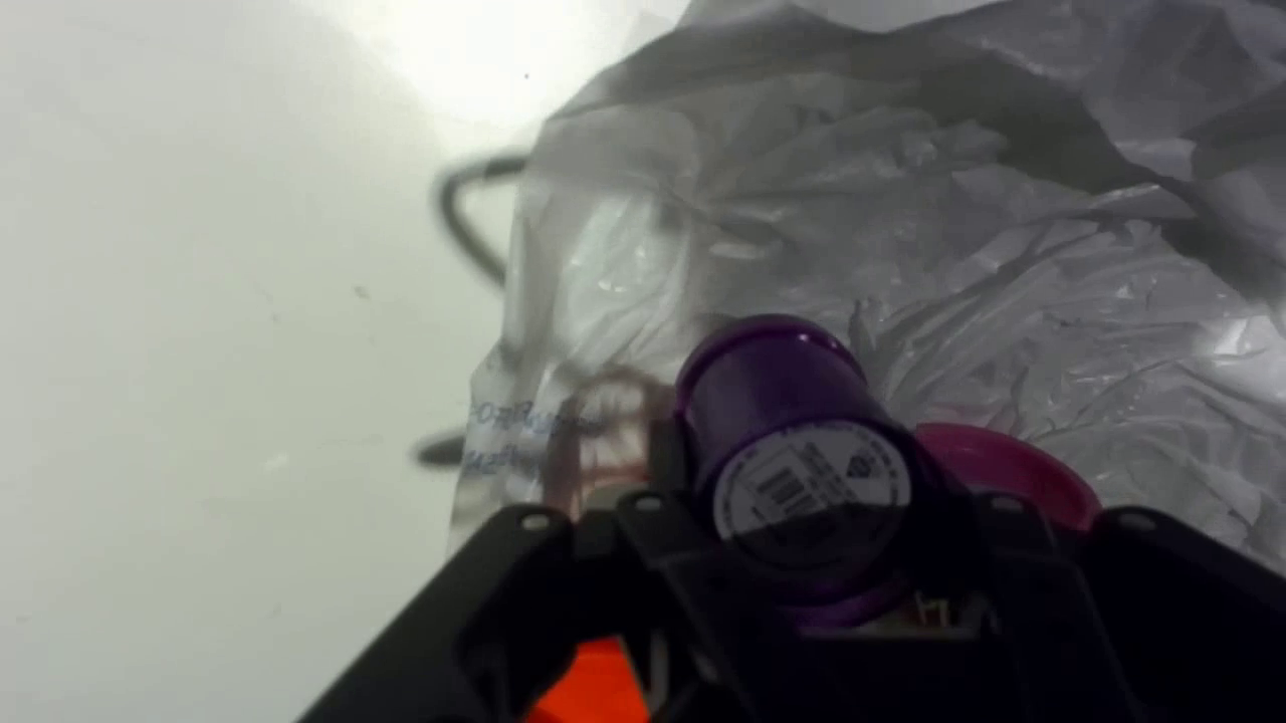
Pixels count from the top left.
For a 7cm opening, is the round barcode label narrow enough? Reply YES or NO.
YES

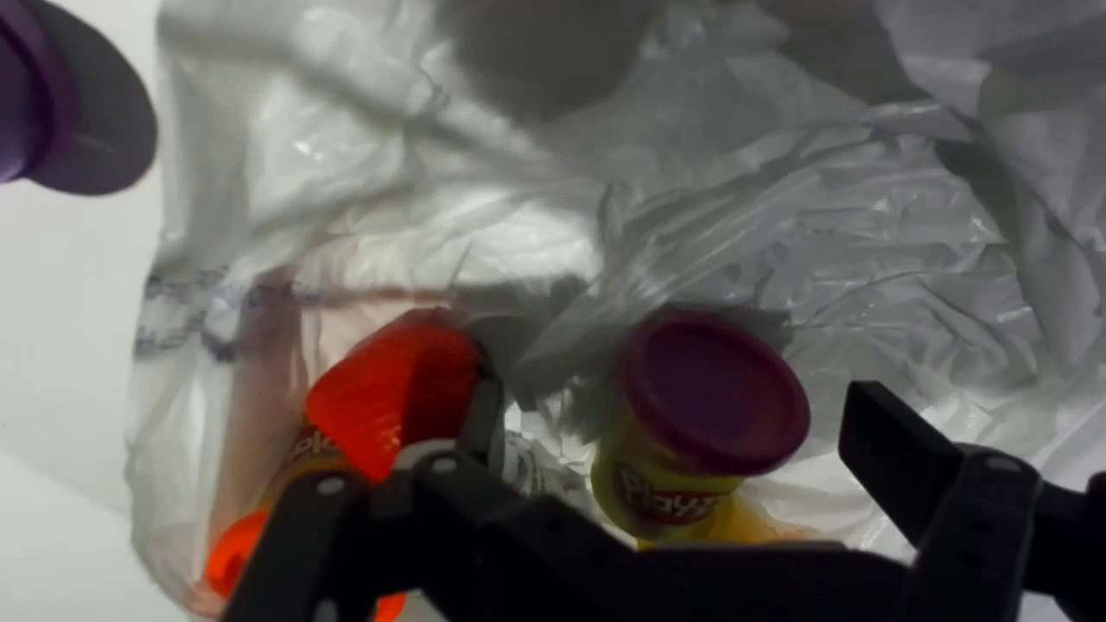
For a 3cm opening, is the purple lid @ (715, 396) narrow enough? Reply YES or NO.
NO

